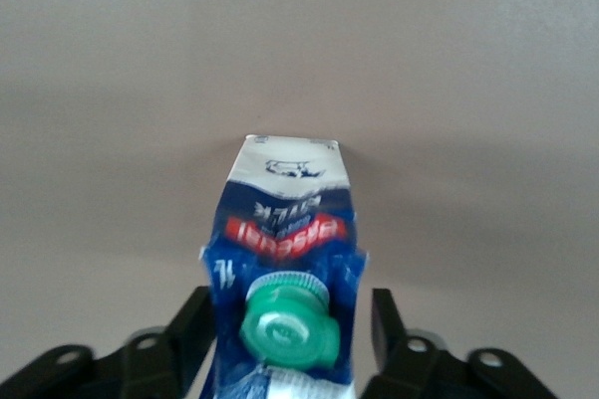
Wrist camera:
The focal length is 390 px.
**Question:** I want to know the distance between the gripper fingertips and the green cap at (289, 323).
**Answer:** roughly 3.3 cm

